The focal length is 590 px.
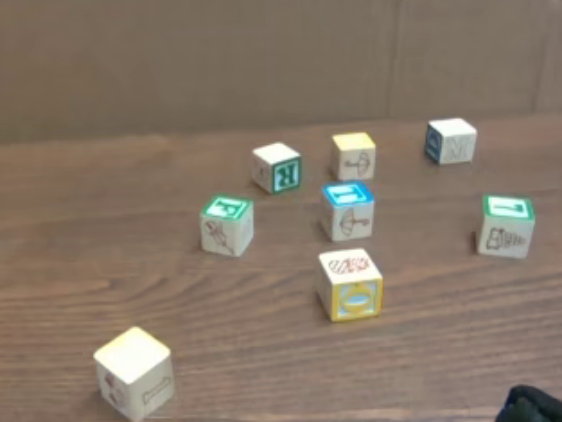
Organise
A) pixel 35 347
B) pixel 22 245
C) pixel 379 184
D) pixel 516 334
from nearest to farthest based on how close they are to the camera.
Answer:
1. pixel 35 347
2. pixel 516 334
3. pixel 22 245
4. pixel 379 184

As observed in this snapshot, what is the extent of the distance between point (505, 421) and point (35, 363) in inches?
11.55

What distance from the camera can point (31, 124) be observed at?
61.9 centimetres

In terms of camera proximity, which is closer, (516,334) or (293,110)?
(516,334)

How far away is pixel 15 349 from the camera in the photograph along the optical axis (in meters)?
0.334

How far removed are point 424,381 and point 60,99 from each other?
47.2 cm

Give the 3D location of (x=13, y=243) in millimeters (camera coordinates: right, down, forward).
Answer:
(-211, 25, 433)

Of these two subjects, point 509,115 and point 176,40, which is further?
point 509,115

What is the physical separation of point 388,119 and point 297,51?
0.402ft

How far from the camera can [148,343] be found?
0.298 meters

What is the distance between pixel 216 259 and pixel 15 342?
0.148 metres

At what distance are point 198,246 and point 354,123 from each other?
27.6 centimetres

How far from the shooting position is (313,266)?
41.4 cm

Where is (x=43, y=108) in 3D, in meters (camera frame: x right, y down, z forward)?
(-0.260, -0.113, 0.610)

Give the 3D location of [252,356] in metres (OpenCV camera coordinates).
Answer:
(-0.018, 0.084, 0.338)

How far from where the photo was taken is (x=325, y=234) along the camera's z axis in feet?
1.470

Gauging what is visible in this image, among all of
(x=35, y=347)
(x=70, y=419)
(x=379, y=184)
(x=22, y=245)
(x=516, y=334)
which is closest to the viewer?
(x=70, y=419)

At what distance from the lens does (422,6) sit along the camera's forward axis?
0.586 meters

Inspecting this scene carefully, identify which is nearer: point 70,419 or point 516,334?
point 70,419

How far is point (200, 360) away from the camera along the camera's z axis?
0.333m

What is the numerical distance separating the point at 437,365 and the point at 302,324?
3.07 inches

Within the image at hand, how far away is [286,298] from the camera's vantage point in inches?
15.04

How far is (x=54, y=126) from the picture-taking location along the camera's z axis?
622 millimetres
